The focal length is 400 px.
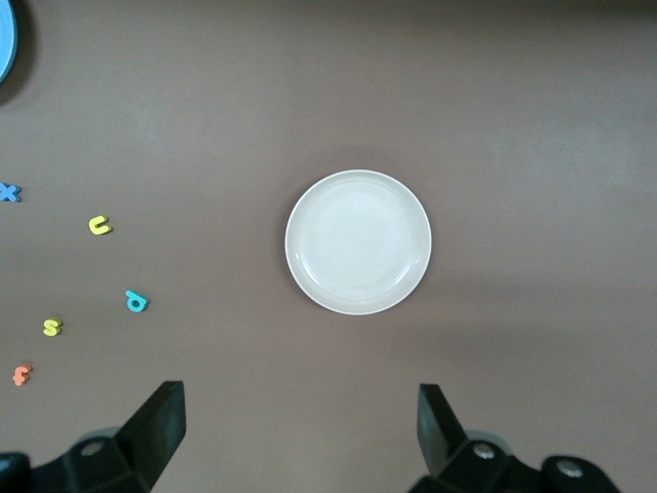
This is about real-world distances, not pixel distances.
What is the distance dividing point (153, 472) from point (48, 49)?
61.1 centimetres

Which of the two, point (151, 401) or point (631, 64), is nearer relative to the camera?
point (151, 401)

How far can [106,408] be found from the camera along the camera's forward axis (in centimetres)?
60.1

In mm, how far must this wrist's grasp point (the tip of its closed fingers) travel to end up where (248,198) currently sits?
422

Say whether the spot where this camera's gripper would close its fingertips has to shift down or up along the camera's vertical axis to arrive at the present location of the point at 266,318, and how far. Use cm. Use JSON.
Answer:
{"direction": "down", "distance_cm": 4.3}

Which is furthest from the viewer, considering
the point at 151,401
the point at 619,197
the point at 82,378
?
the point at 82,378

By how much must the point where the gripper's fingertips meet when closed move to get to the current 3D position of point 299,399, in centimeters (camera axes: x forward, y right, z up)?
(43.4, -3.7, -16.8)

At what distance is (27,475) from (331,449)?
57.4 cm

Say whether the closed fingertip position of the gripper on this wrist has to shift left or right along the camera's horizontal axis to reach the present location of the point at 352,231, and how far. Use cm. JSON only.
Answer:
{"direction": "right", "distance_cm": 4.1}

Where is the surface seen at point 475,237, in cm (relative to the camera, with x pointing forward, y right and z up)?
(56.2, 20.5, 1.5)

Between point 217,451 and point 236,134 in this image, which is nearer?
point 236,134

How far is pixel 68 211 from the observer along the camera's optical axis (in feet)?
1.817

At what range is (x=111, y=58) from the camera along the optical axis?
0.524 meters

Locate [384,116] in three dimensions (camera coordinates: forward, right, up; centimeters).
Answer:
(53.7, 7.2, 17.8)

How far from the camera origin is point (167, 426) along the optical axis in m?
0.135

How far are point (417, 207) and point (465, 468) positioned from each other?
0.456m

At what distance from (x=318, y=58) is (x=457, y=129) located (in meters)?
0.210

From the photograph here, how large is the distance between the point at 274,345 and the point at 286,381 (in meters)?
0.059

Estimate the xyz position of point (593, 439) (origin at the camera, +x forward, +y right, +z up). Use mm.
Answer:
(608, 406, -295)

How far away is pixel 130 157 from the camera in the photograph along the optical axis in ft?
1.782

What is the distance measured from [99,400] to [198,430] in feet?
0.517

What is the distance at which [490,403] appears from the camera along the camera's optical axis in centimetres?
59.9

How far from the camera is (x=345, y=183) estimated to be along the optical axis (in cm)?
53.9

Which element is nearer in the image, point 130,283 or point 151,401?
point 151,401

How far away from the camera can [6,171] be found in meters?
0.545

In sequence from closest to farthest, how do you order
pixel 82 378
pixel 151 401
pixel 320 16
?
pixel 151 401 → pixel 320 16 → pixel 82 378

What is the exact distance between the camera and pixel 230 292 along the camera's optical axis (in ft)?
1.879
